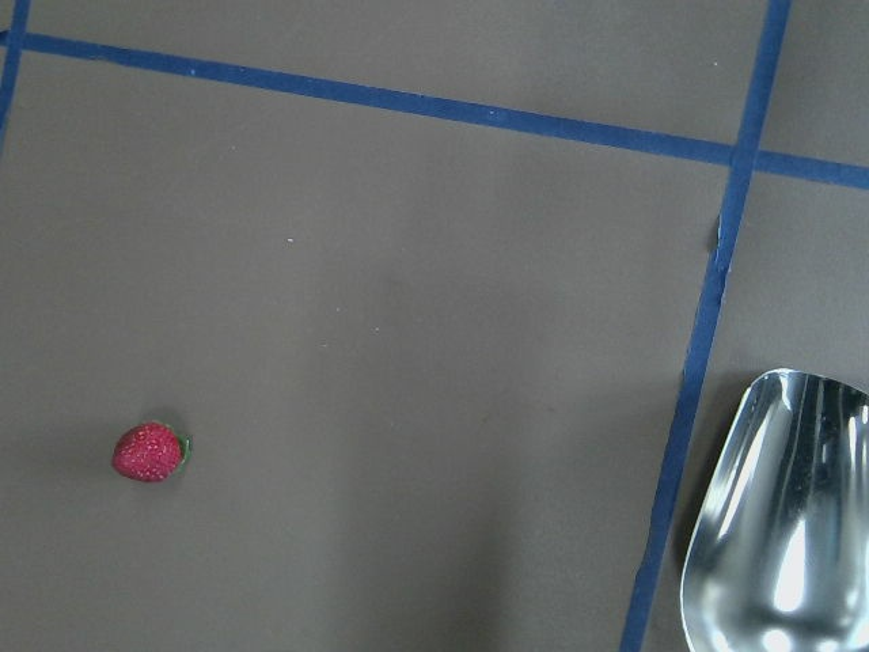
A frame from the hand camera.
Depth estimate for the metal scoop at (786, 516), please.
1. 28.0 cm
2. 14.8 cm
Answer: 1. 28.0 cm
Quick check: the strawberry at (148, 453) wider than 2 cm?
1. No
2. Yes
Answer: 2. Yes
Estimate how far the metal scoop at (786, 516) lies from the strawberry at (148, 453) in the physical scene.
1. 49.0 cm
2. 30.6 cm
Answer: 2. 30.6 cm
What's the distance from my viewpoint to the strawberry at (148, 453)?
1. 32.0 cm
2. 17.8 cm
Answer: 1. 32.0 cm
